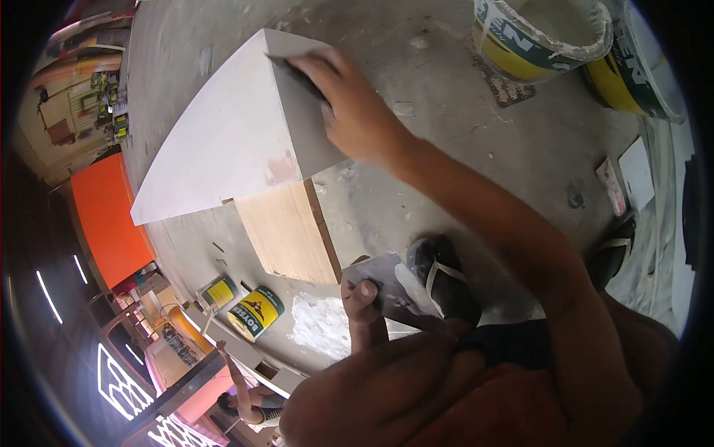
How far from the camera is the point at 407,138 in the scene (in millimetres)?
227

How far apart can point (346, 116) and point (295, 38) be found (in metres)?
0.146

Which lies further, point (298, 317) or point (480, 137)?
point (298, 317)

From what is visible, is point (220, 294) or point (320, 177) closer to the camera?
point (320, 177)

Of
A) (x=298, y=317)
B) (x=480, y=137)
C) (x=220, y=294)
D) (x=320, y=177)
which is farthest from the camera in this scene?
(x=220, y=294)

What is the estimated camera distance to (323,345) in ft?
2.976

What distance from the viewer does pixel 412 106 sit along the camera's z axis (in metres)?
0.365

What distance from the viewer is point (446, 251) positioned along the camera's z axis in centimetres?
43.3

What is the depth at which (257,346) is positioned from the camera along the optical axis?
1.544 metres

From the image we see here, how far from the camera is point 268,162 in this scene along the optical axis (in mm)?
246

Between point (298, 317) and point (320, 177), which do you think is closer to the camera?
point (320, 177)

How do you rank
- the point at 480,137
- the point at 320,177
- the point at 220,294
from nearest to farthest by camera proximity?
1. the point at 480,137
2. the point at 320,177
3. the point at 220,294

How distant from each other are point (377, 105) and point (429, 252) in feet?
1.061

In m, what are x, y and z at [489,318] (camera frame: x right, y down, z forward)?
(0.328, 0.253, 0.436)

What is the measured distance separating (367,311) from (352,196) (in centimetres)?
30.2

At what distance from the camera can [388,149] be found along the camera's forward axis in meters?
0.213

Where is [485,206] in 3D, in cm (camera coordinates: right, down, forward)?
(13.1, -0.8, 20.1)

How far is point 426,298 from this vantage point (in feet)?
0.571

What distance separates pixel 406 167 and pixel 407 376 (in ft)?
0.759

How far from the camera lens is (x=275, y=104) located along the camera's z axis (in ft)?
0.682

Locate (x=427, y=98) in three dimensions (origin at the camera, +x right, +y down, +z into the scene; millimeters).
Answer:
(129, -202, 349)

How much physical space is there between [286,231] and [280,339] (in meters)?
1.126

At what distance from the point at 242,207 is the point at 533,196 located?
1.637ft
